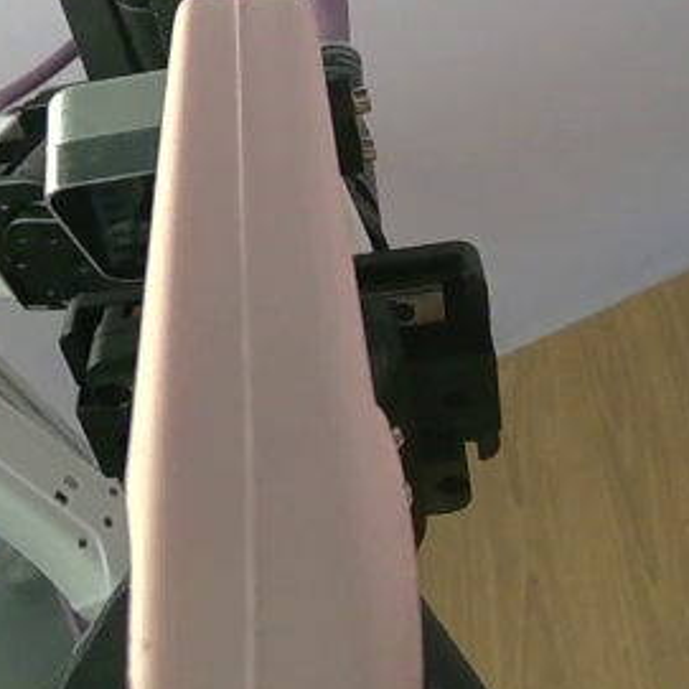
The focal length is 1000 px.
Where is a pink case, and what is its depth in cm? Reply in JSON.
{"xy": [273, 573], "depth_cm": 5.7}
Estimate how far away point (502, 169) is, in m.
0.736
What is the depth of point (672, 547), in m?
0.532
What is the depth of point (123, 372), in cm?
22.7
